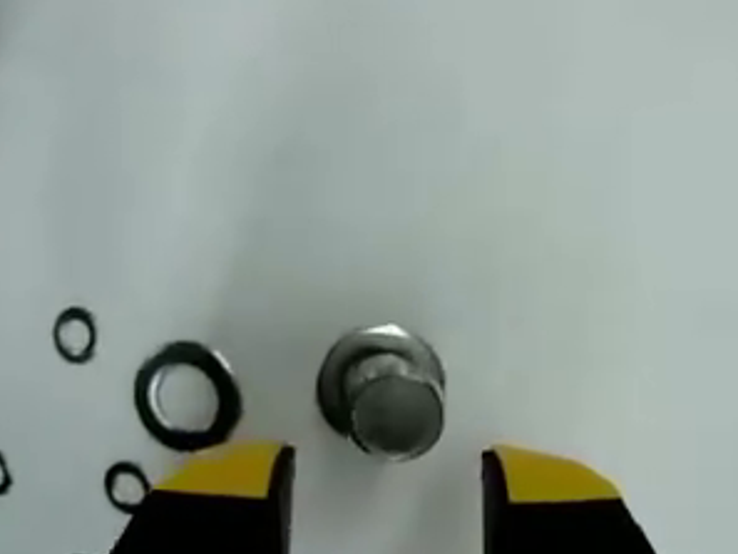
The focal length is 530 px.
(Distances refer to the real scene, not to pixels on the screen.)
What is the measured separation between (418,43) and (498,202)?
0.062 metres

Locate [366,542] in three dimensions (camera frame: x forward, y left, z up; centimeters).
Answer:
(15.1, 0.1, -8.4)

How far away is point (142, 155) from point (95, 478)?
0.111 meters

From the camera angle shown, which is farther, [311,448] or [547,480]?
[311,448]

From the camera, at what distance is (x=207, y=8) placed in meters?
0.170

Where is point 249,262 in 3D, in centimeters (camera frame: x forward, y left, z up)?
(16.0, 3.7, 0.4)

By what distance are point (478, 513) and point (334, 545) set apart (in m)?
0.046

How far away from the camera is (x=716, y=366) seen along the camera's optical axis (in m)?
0.158

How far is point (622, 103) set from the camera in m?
0.168

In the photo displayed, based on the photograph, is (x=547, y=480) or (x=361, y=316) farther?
(x=361, y=316)

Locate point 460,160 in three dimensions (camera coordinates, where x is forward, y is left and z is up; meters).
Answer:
(0.165, -0.030, 0.037)

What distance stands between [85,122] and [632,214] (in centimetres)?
19.5

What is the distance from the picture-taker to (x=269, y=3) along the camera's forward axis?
0.560ft

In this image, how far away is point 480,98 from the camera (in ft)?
0.548

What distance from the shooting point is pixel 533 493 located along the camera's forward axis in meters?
0.086

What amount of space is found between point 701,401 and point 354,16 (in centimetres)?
18.6

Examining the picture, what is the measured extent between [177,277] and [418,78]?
103 mm

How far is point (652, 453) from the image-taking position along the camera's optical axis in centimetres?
15.5

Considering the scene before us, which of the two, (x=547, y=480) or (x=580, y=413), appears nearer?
(x=547, y=480)

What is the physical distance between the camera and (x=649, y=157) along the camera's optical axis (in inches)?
6.54

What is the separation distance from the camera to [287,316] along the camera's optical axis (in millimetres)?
158
